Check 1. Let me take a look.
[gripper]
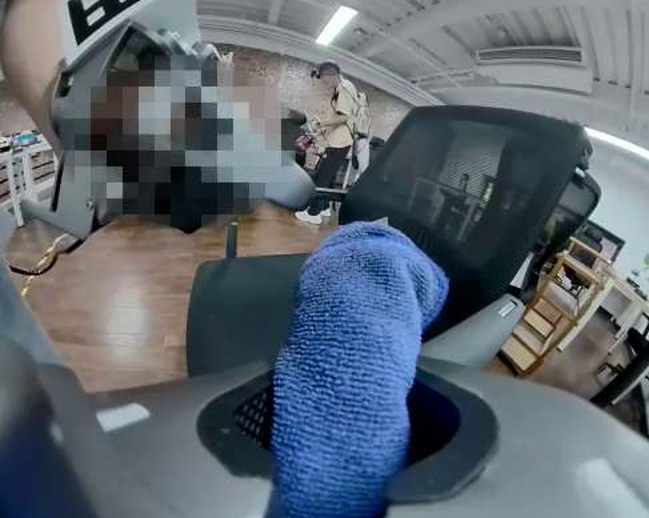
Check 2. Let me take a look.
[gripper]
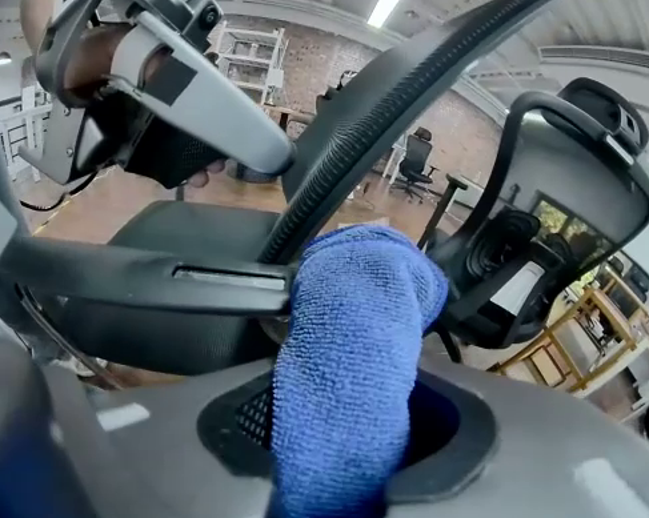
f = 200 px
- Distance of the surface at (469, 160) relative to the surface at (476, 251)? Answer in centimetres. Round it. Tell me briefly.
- The distance is about 512 cm.
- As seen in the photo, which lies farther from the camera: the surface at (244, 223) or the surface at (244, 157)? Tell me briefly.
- It would be the surface at (244, 223).
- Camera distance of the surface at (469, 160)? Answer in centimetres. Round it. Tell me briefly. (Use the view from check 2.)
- Its depth is about 384 cm.
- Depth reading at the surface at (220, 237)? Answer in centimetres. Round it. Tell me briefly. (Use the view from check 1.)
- Depth: 151 cm.
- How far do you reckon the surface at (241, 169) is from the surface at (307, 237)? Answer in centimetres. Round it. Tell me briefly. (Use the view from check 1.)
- Close to 172 cm.
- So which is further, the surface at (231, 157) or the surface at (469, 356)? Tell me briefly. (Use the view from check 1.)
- Farther: the surface at (469, 356)
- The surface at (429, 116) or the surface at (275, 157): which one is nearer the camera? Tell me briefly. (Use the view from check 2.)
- The surface at (275, 157) sits closer.
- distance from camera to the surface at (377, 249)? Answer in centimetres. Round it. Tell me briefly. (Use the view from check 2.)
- 8 cm or so.
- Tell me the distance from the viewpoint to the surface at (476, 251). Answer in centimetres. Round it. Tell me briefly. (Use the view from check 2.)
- Maybe 49 cm.
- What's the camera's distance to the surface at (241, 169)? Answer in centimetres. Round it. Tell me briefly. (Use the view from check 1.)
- Roughly 9 cm.
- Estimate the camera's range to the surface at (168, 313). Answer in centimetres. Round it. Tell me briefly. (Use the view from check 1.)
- 84 cm, roughly.
